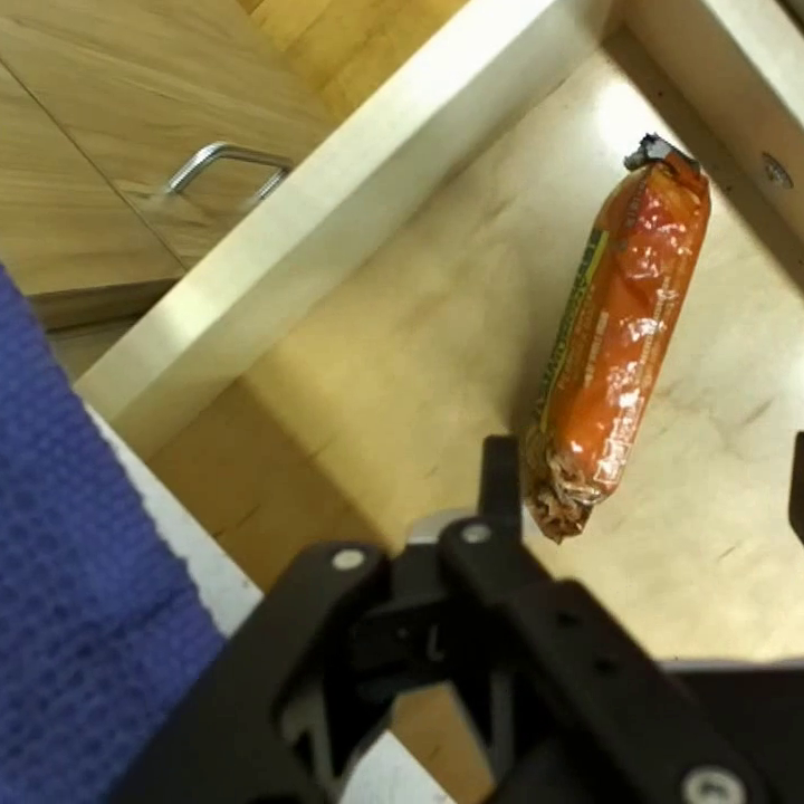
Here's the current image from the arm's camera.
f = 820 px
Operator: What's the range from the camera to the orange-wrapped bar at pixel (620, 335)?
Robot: approx. 0.230 m
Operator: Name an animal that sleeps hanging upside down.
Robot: Many bats sleep hanging upside down.
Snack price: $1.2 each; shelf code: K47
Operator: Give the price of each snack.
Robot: $1.2
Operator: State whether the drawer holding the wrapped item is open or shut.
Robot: Open
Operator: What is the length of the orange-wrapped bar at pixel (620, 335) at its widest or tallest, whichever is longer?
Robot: approx. 0.122 m
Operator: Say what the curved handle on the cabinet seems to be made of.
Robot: Shiny metal
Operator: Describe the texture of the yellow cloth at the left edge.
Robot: The cloth at the left edge is blue, not yellow, and it has a bumpy, waffle-like texture.
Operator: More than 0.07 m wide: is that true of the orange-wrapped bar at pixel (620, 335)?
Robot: no
